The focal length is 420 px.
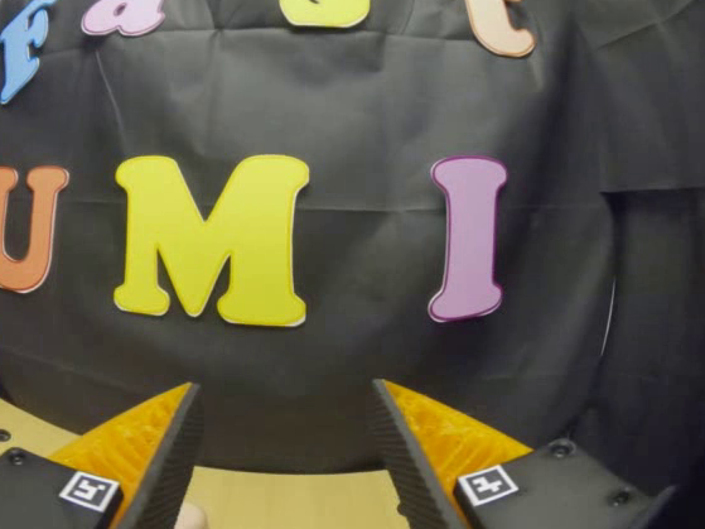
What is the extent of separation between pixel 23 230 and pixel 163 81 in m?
0.506

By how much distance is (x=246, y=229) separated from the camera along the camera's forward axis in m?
0.730

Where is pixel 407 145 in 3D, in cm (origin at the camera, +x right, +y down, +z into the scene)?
(11.1, -25.0, 74.9)

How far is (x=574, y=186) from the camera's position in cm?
81.9

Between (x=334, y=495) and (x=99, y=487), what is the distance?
2.655 feet

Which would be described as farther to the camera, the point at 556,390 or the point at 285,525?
the point at 556,390

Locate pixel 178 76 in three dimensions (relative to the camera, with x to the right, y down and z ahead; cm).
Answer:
(-33.6, -43.2, 70.2)

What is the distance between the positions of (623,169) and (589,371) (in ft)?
1.762

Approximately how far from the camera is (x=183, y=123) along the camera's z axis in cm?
71.1

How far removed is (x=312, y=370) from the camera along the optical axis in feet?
2.477

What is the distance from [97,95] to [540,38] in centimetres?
102.5

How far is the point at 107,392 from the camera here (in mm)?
743

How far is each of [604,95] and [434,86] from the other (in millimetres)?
493

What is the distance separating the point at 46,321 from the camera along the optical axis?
28.97 inches

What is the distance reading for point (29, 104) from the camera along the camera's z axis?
705 millimetres

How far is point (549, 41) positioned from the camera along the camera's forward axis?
774 millimetres

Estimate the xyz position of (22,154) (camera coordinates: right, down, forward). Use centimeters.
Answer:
(-76.4, -29.0, 71.3)

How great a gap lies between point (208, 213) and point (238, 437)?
1.708 ft

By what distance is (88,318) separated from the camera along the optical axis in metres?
0.729
